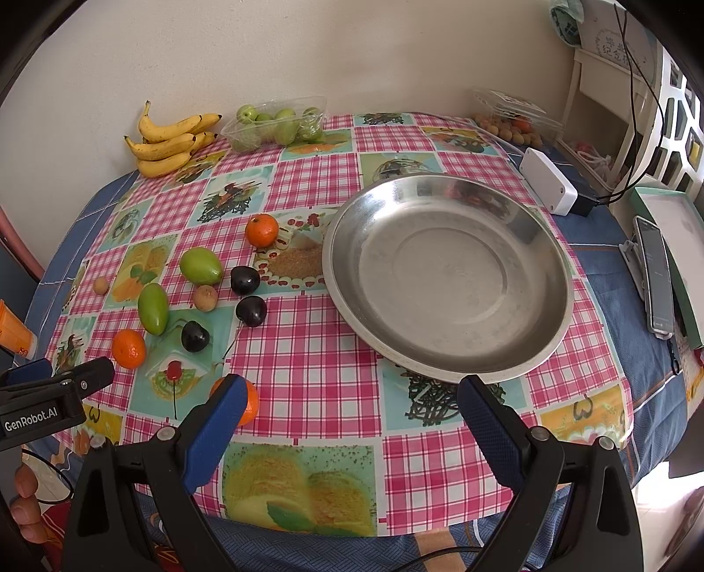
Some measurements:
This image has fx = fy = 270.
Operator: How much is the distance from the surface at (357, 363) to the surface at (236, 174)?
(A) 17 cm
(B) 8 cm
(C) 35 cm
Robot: C
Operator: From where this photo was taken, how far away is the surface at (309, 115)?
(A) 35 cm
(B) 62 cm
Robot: A
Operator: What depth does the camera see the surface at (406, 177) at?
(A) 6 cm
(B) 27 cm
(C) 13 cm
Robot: B
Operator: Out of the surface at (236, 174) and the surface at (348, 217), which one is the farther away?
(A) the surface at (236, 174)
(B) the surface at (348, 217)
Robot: A
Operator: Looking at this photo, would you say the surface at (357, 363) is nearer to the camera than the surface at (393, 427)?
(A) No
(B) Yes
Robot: A
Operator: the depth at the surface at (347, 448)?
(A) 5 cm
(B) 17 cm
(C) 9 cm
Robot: B
